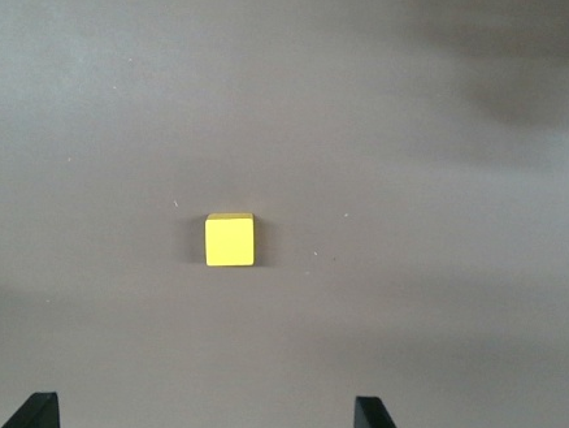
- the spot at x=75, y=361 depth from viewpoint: 584 millimeters
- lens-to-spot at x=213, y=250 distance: 521 millimeters
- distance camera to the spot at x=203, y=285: 576 millimeters
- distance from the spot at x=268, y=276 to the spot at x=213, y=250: 86 millimeters
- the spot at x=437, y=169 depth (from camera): 566 millimeters
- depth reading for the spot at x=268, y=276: 577 millimeters
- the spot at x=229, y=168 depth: 559 millimeters
